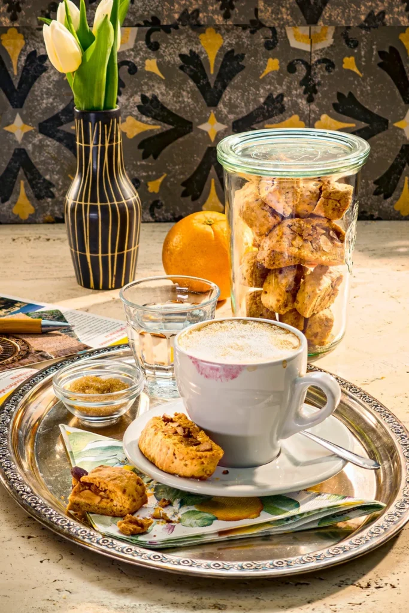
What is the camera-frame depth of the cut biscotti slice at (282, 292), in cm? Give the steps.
Edges: (282, 267), (282, 314)
Actual span across the line of sight ≈ 3.7 cm
Span in the image = 314 - 267 = 47 px
Focal length ≈ 1490 px
Depth = focal length × actual span / span in the image = 1490 × 3.7 / 47 = 117.3 cm
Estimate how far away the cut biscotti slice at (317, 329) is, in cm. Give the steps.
Edges: (325, 309), (315, 346)
Actual span across the line of sight ≈ 3.1 cm
Span in the image = √((325 - 315)² + (346 - 309)²) = 38 px
Depth = focal length × actual span / span in the image = 1490 × 3.1 / 38 = 121.6 cm
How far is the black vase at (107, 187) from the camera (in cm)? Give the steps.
Edges: (102, 111), (101, 290)
Actual span across the line of sight ≈ 16.1 cm
Span in the image = √((102 - 101)² + (290 - 111)²) = 179 px
Depth = focal length × actual span / span in the image = 1490 × 16.1 / 179 = 134.0 cm
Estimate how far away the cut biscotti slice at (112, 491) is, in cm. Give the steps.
Edges: (72, 488), (147, 495)
Actual span across the line of sight ≈ 5.0 cm
Span in the image = √((147 - 72)² + (495 - 488)²) = 75 px
Depth = focal length × actual span / span in the image = 1490 × 5.0 / 75 = 99.3 cm
